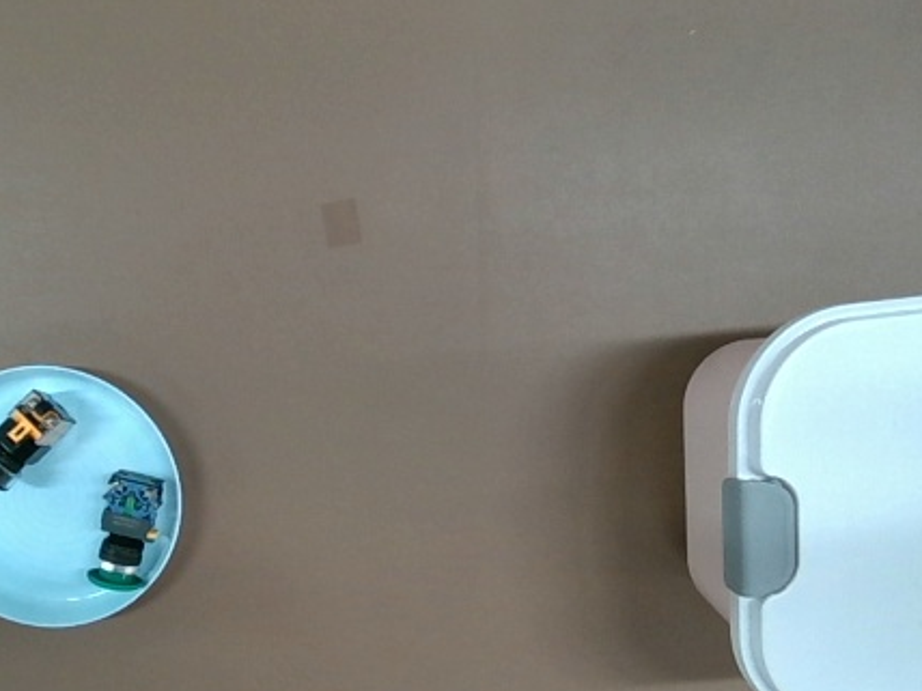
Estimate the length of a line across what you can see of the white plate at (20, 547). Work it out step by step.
True size ≈ 18.3 cm
Edges: (46, 367), (46, 625)
Apparent size = 625 − 367 = 258 px
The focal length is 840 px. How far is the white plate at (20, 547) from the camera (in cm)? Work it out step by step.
Distance from the camera = focal length × true size / apparent size = 840 × 18.3 / 258 = 59.6 cm
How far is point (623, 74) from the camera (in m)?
0.553
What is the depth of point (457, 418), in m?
0.586
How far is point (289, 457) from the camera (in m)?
0.588
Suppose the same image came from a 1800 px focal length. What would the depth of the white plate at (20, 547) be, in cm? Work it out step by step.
Distance from the camera = focal length × true size / apparent size = 1800 × 18.3 / 258 = 127.7 cm
